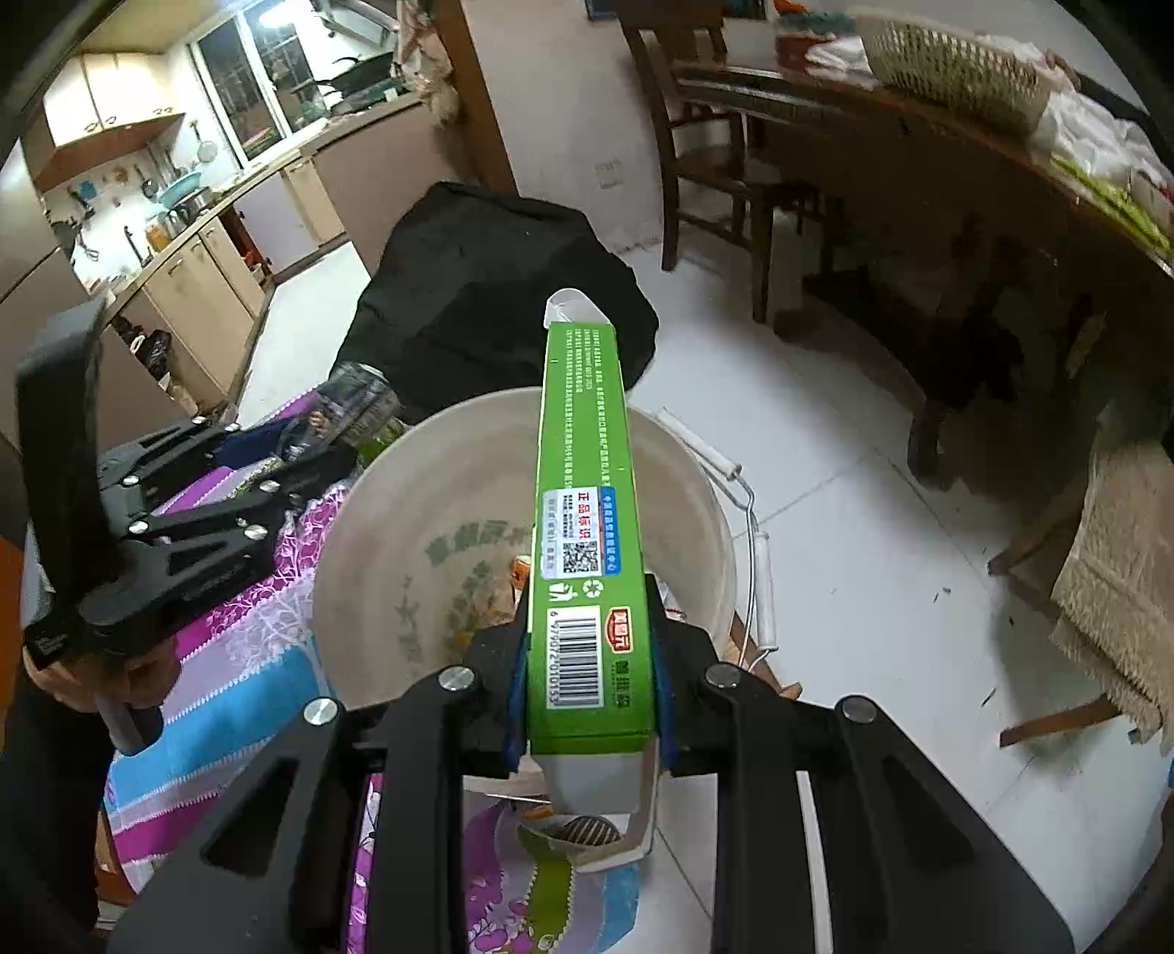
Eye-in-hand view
* **the box width:** 1.0 inches
* **the box depth (from camera):** 3.4 inches
* **depth of the white bucket:** 12.9 inches
